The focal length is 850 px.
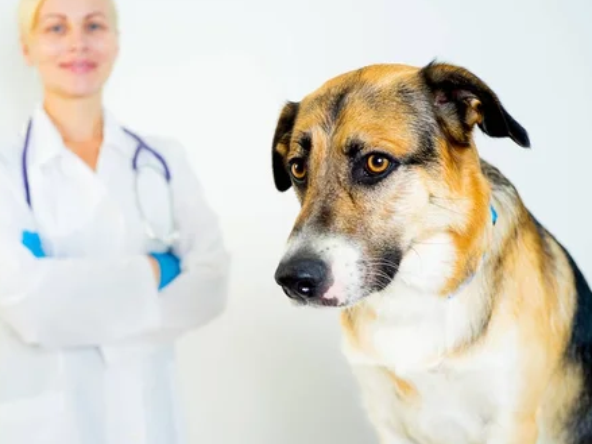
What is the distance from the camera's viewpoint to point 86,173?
1.93 metres

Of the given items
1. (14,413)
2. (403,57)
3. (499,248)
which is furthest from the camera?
(403,57)

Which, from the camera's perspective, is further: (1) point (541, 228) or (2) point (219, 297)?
(2) point (219, 297)

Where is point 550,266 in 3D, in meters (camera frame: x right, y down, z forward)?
(0.47, 0.08, 1.58)

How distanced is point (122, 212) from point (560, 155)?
1.14 m

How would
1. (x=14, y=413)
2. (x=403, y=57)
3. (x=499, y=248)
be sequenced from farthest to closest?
(x=403, y=57) → (x=14, y=413) → (x=499, y=248)

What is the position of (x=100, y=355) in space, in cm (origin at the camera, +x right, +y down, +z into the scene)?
(-44, 30, 192)

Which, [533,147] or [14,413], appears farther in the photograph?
[533,147]

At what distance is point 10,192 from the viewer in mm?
1832

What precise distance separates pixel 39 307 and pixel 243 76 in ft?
2.92

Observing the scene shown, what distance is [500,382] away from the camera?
141 centimetres

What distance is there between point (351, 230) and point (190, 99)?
44.6 inches

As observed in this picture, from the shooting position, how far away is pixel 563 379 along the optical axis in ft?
5.14

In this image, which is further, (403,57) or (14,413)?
(403,57)

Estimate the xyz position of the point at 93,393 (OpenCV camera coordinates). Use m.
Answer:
(-0.46, 0.39, 1.90)

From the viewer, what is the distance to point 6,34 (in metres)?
2.23

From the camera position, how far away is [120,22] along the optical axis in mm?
2311

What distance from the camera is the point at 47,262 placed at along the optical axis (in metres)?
1.76

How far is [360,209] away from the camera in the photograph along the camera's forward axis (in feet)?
4.39

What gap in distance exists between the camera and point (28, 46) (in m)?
1.96

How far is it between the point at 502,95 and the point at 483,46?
13cm

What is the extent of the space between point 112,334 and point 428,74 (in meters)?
0.91

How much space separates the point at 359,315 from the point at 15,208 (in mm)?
817
